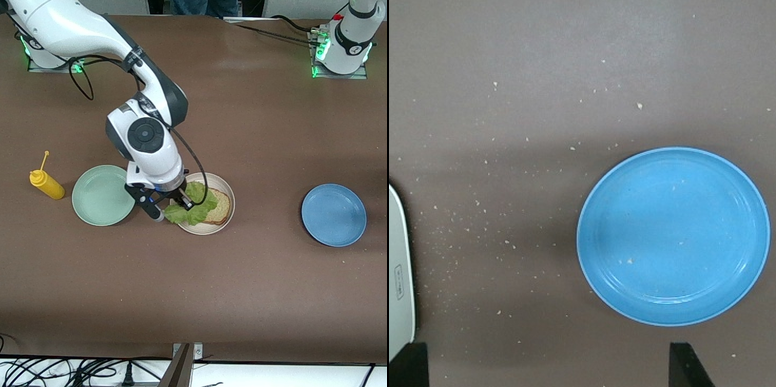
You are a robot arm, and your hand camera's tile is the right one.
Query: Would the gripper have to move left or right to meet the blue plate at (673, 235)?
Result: right
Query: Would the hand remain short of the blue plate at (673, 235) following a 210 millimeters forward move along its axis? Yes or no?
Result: Yes.
